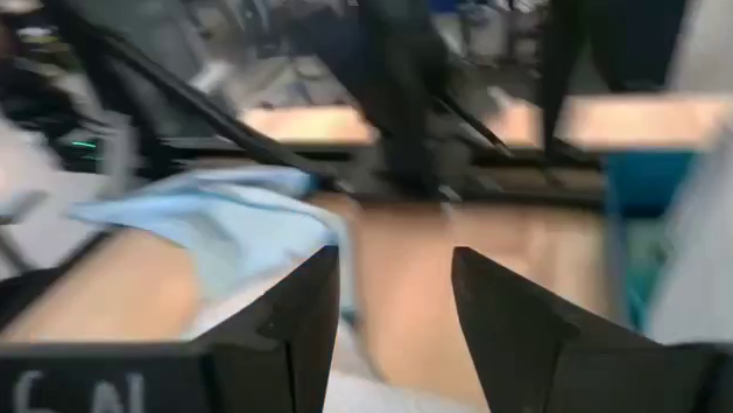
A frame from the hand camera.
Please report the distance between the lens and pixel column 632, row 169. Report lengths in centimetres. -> 26.7 cm
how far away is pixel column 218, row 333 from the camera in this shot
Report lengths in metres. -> 0.061 m
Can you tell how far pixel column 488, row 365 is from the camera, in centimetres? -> 8.5 cm
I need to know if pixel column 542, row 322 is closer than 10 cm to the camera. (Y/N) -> Y
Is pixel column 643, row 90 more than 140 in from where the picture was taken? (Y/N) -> N
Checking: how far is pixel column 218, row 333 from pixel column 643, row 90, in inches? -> 81.1 in
